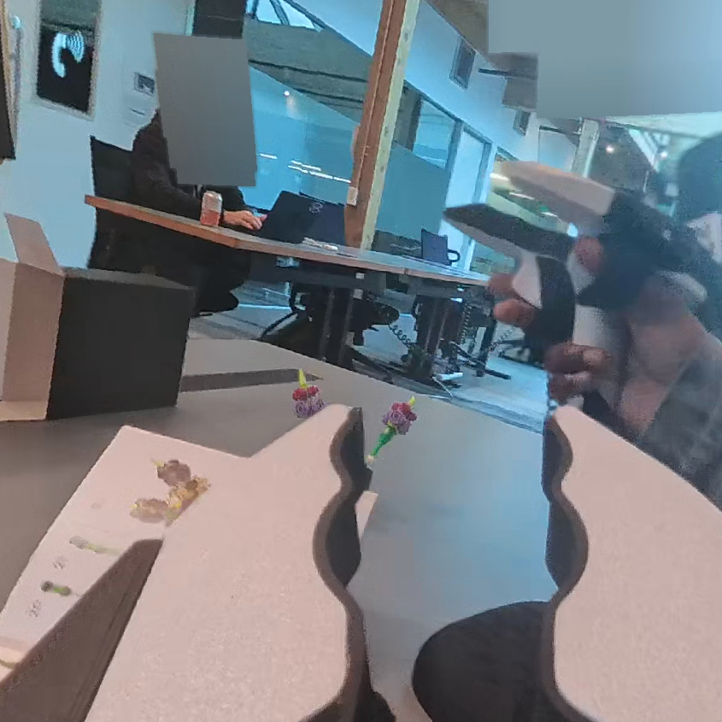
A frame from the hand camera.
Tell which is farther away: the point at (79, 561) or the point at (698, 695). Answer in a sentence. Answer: It would be the point at (79, 561).
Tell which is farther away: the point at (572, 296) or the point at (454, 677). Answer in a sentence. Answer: It would be the point at (572, 296).
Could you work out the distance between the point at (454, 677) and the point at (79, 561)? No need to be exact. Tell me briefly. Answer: Estimated: 6 in.
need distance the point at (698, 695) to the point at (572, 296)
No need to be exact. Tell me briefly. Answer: About 12 in, straight-line.
